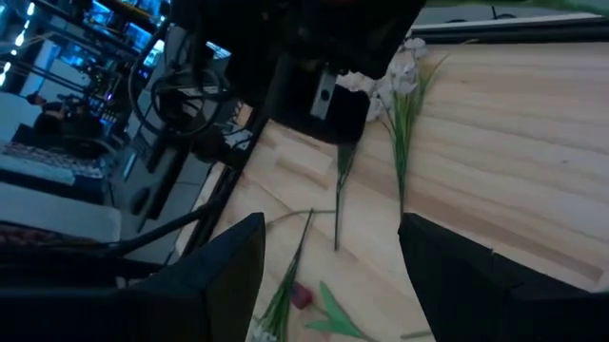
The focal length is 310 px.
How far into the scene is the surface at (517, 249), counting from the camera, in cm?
Roughly 35.4 cm from the viewpoint.
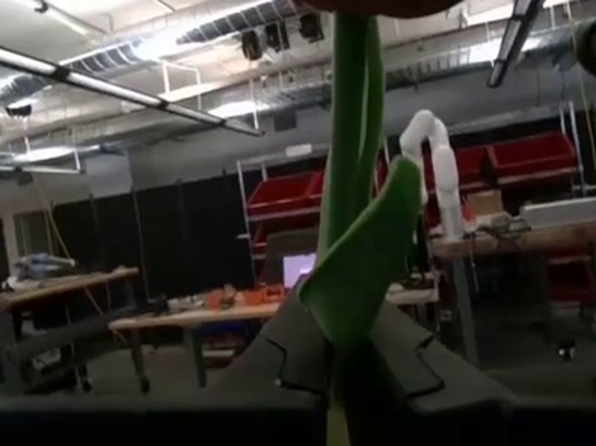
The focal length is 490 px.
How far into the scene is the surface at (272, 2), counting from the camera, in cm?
Roughly 358.1 cm from the viewpoint.
